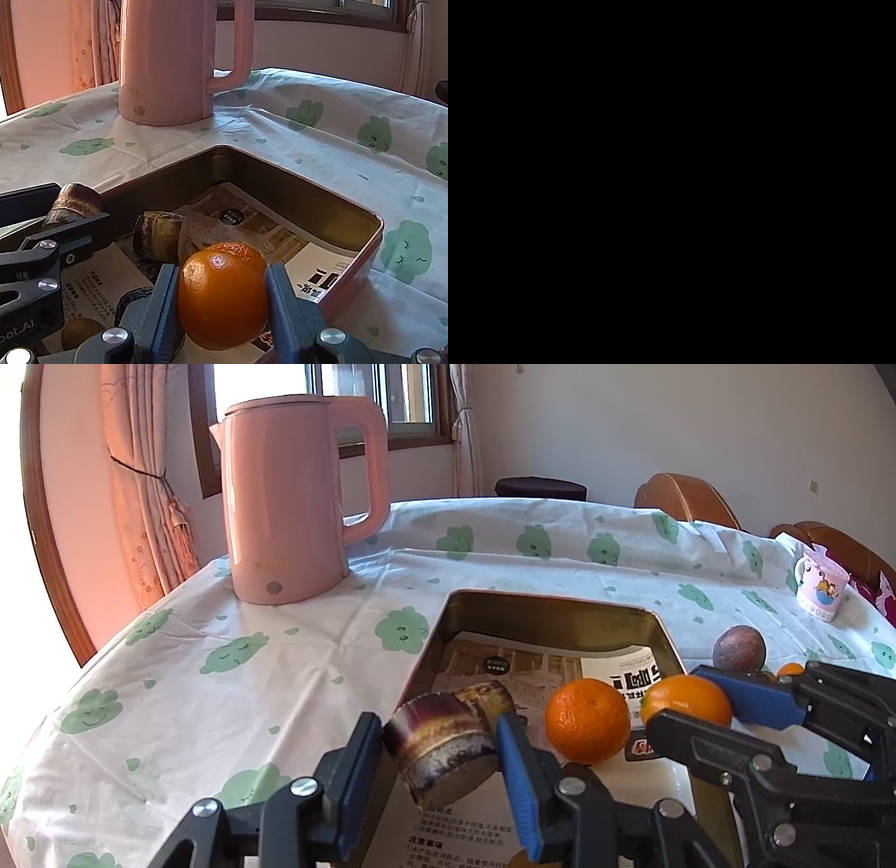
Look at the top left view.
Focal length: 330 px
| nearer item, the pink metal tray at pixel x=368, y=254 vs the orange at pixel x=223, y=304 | the orange |
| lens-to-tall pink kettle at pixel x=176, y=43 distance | 15.0 in |
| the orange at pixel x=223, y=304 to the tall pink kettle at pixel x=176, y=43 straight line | 14.1 in |
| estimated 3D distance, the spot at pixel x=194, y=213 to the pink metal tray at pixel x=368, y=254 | 5.6 in |
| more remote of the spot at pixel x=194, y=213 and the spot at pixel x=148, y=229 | the spot at pixel x=194, y=213 |
